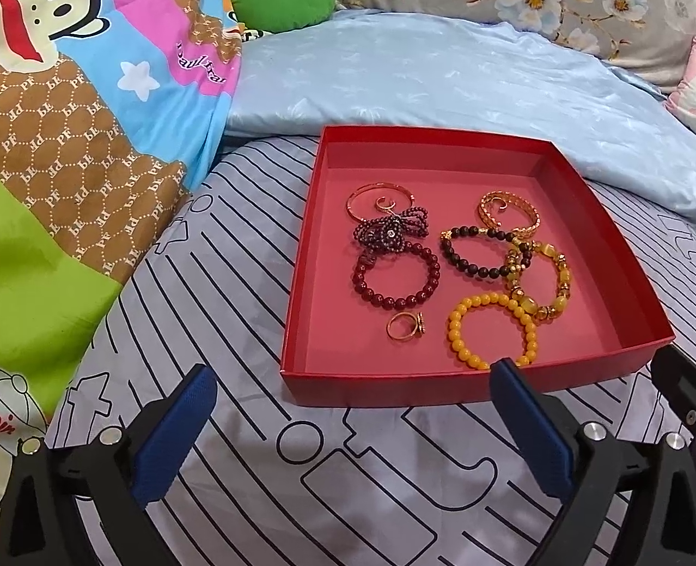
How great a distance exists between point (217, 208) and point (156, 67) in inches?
9.43

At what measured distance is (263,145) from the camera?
0.360 metres

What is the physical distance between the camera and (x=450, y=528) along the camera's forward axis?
5.31 inches

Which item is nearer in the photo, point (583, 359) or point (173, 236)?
point (583, 359)

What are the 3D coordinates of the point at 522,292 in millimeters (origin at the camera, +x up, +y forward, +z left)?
(-8, 214, -123)

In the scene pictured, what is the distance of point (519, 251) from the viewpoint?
0.239m

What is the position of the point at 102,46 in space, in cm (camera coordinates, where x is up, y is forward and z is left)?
(26.9, 23.4, 28.8)

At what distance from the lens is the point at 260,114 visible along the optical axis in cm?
34.8

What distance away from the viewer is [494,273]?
22.5cm

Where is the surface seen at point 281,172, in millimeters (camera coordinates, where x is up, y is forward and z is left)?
(113, 326, 69)

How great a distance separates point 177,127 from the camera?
33.0 cm

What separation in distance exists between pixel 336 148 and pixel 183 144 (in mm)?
179

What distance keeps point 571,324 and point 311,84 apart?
1.330 feet

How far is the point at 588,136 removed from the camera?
0.331 metres

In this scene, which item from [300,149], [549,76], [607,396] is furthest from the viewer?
[549,76]

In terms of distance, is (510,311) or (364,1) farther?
(364,1)

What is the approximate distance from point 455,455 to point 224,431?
130 mm

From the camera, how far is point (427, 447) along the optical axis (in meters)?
0.164

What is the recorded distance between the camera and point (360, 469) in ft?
0.522

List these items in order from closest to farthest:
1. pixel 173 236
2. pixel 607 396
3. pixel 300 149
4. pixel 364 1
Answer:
pixel 607 396 < pixel 173 236 < pixel 300 149 < pixel 364 1

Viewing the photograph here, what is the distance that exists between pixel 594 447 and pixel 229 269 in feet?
0.808

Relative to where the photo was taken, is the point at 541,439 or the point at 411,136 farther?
the point at 411,136
